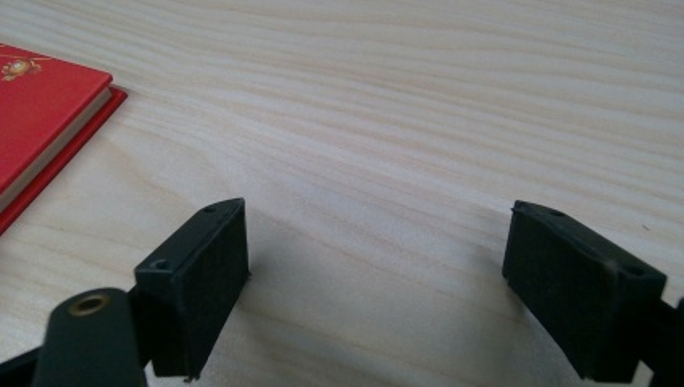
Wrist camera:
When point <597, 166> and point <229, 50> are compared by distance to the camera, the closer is point <597, 166>.
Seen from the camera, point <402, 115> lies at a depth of 13.3 cm.
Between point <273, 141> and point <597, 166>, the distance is 11.4 cm.
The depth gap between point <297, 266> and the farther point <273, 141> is 2.3 cm.
